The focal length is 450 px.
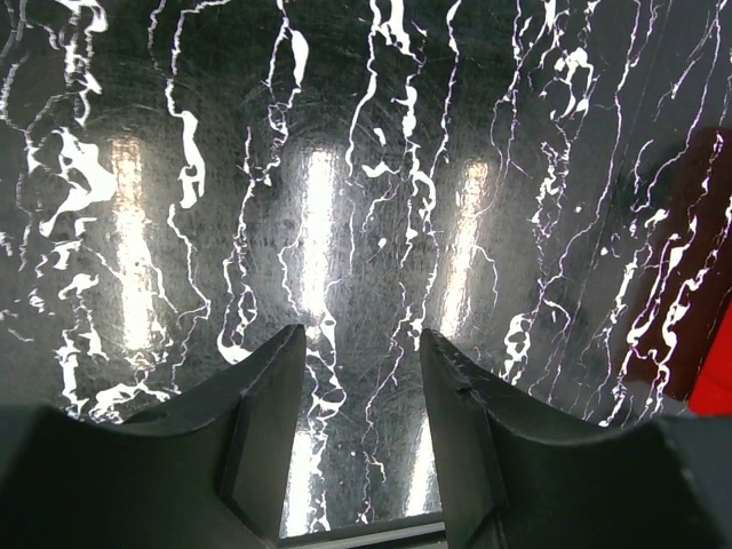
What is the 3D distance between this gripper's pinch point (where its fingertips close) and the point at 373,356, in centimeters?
18.3

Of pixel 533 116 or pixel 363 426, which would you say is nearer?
pixel 533 116

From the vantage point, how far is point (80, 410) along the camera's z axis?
28.0 cm

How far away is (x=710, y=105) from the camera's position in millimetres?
334

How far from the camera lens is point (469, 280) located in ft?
1.077

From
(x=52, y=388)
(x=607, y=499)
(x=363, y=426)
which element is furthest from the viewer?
(x=363, y=426)

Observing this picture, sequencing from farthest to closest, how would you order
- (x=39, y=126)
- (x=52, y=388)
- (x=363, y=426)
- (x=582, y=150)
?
(x=363, y=426) > (x=582, y=150) > (x=52, y=388) > (x=39, y=126)

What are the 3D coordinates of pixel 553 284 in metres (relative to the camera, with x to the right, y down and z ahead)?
(0.147, 0.004, 0.353)

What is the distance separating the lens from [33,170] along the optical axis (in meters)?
0.227

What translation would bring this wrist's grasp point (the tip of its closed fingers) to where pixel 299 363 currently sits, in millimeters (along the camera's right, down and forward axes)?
(-19, 7, -12)

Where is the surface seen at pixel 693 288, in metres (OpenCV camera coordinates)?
(0.297, 0.009, 0.402)

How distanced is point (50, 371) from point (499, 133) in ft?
1.042

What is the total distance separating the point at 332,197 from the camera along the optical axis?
0.277 m

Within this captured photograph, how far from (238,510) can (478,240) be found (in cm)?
27.1

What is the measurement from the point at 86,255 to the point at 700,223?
460 millimetres

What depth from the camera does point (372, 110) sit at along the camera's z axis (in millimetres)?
264

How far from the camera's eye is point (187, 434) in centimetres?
5.5

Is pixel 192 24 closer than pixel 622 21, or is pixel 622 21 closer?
pixel 192 24

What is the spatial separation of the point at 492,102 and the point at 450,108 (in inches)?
1.18

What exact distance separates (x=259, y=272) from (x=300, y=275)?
0.086ft

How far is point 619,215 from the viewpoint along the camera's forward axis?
0.347m

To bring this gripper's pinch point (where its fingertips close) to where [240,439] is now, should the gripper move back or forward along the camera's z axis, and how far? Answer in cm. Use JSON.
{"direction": "back", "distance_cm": 7.2}

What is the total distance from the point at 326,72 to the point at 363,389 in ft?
0.717

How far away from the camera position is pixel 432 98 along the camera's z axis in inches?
10.72

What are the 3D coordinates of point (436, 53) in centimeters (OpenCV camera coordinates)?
(4.1, -13.4, 26.3)

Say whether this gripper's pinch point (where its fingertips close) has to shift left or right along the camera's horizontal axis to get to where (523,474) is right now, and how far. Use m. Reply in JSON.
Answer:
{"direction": "right", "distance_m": 0.020}

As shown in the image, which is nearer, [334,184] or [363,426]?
[334,184]
